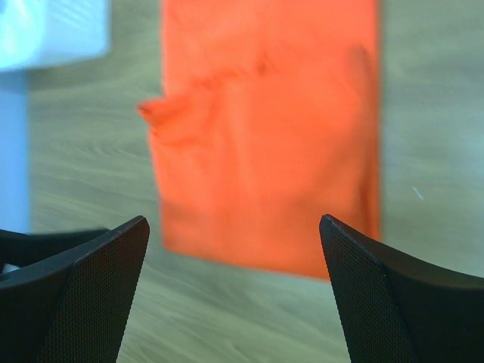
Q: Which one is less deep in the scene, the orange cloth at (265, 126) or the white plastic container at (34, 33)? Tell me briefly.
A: Closer: the orange cloth
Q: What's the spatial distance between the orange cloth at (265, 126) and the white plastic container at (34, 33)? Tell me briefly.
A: My estimate is 47.1 centimeters.
